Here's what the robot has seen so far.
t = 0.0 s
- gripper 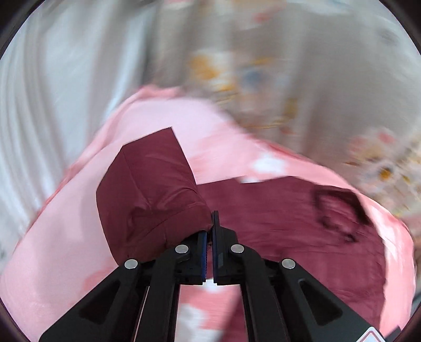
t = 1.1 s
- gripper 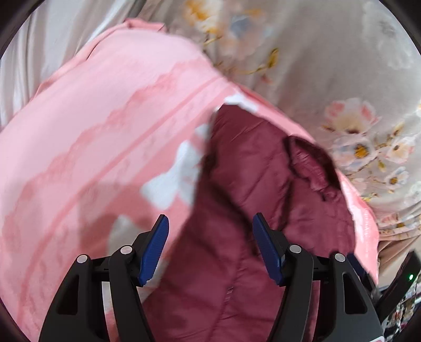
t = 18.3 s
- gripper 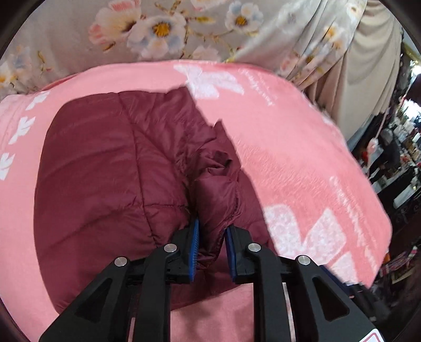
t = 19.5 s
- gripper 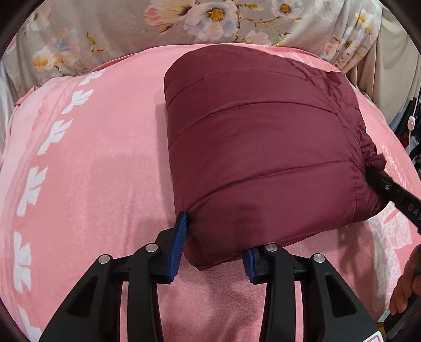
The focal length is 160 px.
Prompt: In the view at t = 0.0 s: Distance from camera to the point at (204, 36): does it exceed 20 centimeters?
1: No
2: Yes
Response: 2

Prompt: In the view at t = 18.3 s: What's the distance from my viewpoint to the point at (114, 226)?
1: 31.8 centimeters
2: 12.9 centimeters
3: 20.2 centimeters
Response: 2

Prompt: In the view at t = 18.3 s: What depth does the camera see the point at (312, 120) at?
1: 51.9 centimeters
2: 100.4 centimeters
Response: 1

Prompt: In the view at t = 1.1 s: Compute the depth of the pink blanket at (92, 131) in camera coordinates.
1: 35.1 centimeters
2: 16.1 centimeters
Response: 2

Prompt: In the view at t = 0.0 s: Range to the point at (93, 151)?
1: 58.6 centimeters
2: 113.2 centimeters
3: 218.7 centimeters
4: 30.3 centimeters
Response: 4

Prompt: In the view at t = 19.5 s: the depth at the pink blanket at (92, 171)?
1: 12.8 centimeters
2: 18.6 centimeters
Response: 2

